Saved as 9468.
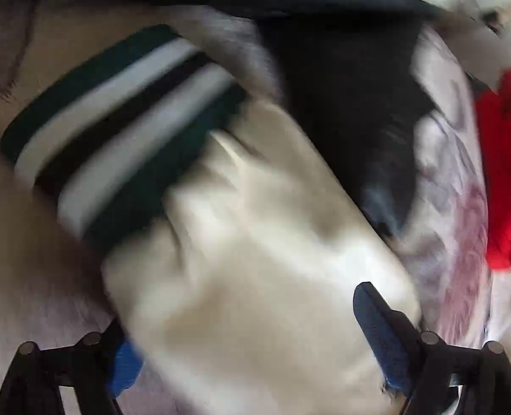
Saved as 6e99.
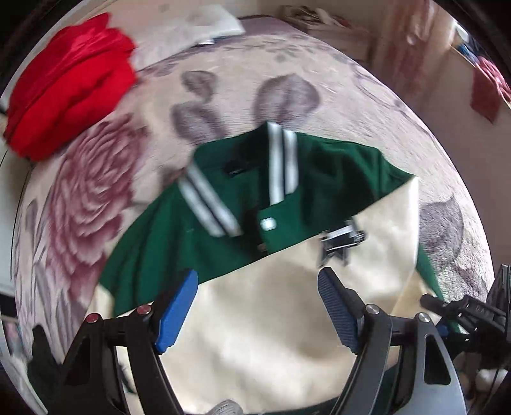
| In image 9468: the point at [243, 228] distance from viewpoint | 12.5 cm |
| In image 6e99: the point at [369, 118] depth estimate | 29.2 cm |
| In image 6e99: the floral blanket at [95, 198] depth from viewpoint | 30.7 cm |
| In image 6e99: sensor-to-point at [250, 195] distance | 25.1 cm |
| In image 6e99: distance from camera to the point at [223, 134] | 30.6 cm |
